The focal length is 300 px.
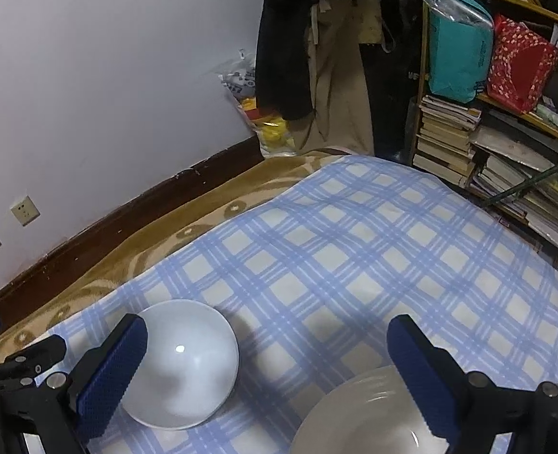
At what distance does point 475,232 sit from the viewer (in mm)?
316

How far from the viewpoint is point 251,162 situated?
1268 mm

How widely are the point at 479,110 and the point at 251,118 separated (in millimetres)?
765

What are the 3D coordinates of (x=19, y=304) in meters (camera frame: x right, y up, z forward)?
(-1.027, -0.301, 0.808)

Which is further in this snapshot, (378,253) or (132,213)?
(132,213)

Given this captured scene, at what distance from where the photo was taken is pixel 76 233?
3.049ft

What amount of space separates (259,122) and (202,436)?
98.0 centimetres

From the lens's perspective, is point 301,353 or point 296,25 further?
point 296,25

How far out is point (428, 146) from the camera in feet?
2.90

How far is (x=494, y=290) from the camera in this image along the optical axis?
0.848 feet

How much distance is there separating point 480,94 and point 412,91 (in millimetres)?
263

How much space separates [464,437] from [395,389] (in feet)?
0.47

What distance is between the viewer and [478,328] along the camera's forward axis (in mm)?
233

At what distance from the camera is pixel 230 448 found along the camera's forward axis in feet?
0.61

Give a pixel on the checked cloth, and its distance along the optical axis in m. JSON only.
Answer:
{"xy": [365, 251], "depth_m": 0.315}

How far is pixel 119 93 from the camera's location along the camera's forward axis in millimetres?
796

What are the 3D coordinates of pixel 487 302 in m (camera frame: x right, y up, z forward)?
(0.222, -0.078, 0.251)

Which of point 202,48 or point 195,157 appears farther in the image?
point 195,157
